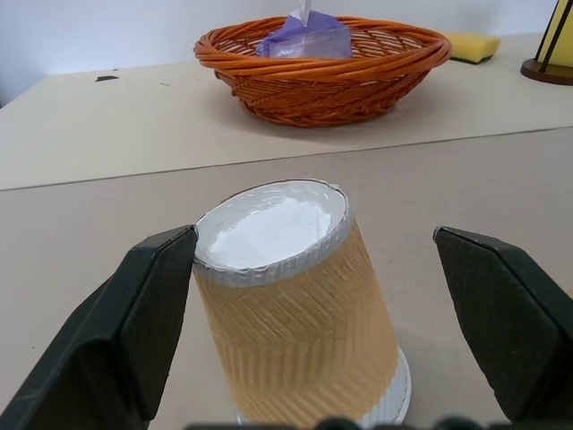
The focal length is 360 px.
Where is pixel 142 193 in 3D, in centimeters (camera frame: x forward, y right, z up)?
(28.0, -11.4, 1.8)

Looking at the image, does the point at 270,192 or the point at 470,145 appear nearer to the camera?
the point at 270,192

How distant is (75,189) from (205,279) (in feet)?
0.81

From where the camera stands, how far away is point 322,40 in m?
0.37

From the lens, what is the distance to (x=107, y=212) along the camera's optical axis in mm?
262

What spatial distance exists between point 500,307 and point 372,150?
259 mm

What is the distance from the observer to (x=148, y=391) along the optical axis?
0.221ft

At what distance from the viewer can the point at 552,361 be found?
0.06 metres

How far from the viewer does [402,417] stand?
125mm

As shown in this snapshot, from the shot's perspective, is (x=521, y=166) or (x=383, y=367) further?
(x=521, y=166)

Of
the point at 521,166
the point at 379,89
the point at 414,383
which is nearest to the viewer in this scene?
the point at 414,383

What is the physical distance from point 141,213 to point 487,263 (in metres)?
0.24

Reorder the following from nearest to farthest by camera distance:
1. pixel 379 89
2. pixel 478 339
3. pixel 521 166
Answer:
pixel 478 339 → pixel 521 166 → pixel 379 89

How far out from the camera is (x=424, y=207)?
24.8 centimetres

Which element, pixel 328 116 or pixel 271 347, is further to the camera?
pixel 328 116

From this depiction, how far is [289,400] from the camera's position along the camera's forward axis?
0.11 meters

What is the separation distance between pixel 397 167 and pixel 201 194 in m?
0.16

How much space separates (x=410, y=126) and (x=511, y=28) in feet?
1.63

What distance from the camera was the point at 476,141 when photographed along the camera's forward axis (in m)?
0.33

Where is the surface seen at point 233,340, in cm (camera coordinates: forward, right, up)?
(10.6, -1.6, -3.7)

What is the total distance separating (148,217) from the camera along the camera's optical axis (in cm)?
25.5

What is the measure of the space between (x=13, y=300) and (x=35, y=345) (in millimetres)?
41

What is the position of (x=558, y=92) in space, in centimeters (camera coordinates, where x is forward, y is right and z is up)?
(42.3, 32.5, 14.9)
